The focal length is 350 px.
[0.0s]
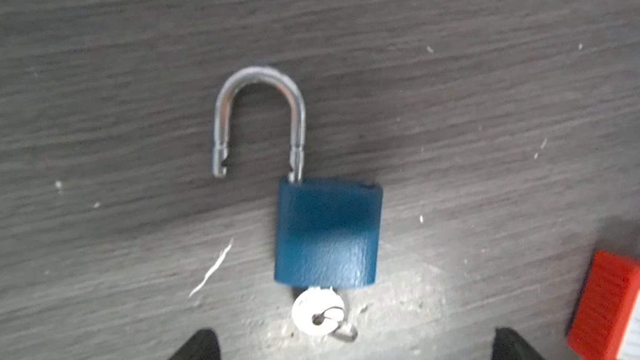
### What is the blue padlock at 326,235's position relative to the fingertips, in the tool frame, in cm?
left by 0.8 cm; up by 0.8 cm; forward by 3.6 cm

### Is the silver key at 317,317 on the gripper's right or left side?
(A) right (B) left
(B) left

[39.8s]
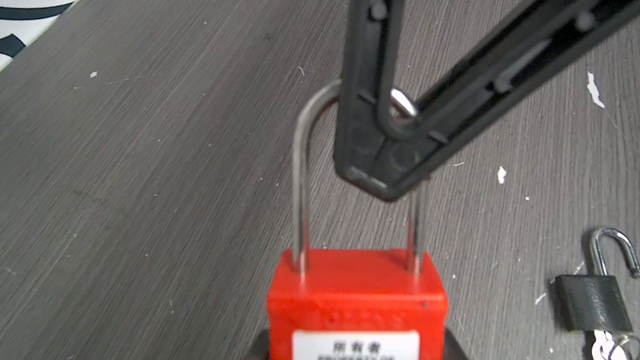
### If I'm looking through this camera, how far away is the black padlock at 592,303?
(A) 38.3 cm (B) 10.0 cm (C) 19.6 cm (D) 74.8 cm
(C) 19.6 cm

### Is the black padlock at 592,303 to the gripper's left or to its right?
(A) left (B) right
(B) right

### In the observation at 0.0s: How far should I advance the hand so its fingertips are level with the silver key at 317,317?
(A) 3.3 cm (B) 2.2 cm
(A) 3.3 cm

